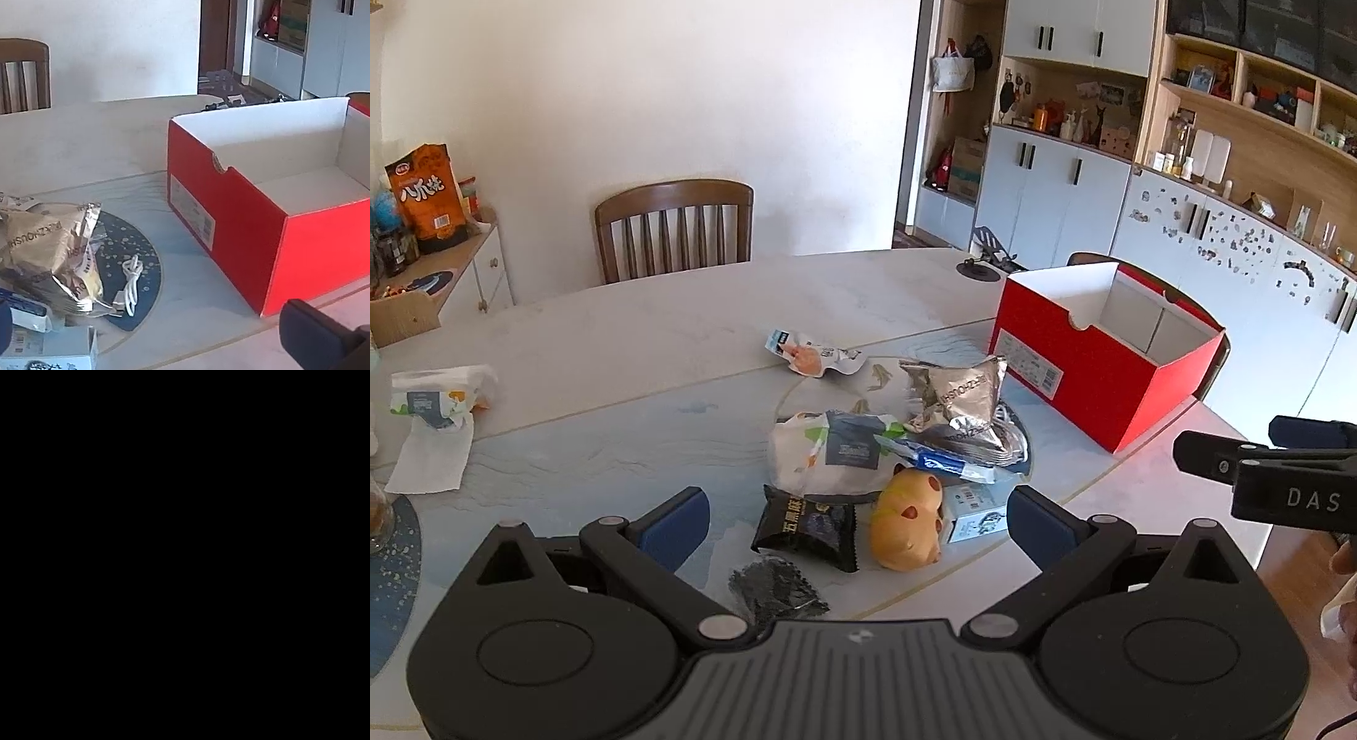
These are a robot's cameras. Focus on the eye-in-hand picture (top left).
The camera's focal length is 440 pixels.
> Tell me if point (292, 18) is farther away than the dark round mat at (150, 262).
yes
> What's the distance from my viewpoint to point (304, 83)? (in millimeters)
about 2824 mm
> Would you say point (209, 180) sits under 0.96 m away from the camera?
yes
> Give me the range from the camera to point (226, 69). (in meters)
about 3.498 m
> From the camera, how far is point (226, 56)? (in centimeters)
about 344.4 cm
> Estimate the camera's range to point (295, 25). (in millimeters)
about 2773 mm
